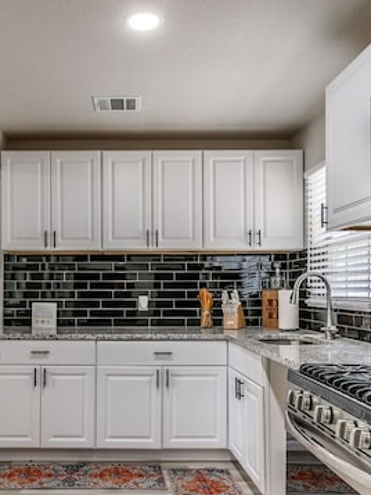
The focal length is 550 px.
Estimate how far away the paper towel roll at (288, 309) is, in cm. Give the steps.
Edge pixels: (288, 289), (288, 330)
Physical span ~ 28.8 cm
Span in pixels = 330 - 289 = 41 px
Depth = focal length * physical span / span in pixels = 550 * 28.8 / 41 = 386.3 cm
